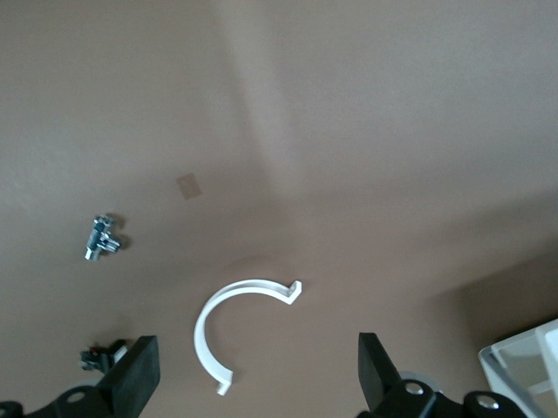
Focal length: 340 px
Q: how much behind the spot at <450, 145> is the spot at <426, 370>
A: 7.5 centimetres
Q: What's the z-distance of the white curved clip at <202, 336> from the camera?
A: 47.0 centimetres
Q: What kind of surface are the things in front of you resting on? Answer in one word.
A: Tabletop
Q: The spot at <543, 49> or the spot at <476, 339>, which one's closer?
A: The spot at <543, 49>
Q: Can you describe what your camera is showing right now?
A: A plain beige-brown surface holds a white curved piece, a small shiny metal fitting and a small dark part, with two black gripper fingers at the bottom and part of a white container at the right edge.
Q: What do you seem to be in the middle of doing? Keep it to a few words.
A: Probably picking up small parts
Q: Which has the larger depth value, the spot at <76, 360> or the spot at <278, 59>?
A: The spot at <76, 360>
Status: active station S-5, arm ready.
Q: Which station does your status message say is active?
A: The active station is S-5.
